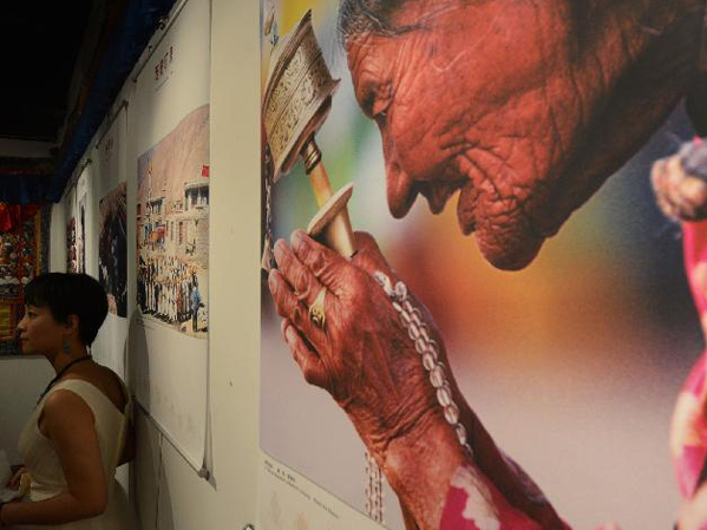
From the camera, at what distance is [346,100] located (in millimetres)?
670

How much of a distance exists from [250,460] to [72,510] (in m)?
0.79

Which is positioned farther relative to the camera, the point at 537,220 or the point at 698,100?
the point at 537,220

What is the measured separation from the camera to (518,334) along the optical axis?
45cm

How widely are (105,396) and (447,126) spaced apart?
1.56 metres

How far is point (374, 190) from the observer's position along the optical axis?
625mm

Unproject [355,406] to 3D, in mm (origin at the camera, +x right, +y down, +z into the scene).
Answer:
(2, 171, 656)

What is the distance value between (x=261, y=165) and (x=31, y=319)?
4.47 ft

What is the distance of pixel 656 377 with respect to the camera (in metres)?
0.35

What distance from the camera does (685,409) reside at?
1.09 ft

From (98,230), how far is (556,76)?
112 inches

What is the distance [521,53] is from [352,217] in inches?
11.2

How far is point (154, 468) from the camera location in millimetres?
1757

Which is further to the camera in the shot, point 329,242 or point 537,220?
point 329,242

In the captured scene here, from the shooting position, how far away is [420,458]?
1.80 feet

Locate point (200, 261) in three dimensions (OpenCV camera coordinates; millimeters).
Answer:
(-366, -8, 1287)

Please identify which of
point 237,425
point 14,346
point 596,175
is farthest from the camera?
point 14,346

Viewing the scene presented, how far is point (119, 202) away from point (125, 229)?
18cm

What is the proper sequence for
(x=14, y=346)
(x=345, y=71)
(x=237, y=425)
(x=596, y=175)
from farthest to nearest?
(x=14, y=346) > (x=237, y=425) > (x=345, y=71) > (x=596, y=175)

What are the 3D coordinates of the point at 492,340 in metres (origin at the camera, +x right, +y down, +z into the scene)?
(0.12, 0.06, 0.47)

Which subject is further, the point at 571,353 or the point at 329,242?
the point at 329,242

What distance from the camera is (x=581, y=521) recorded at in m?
0.40

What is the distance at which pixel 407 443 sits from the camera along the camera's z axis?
565mm
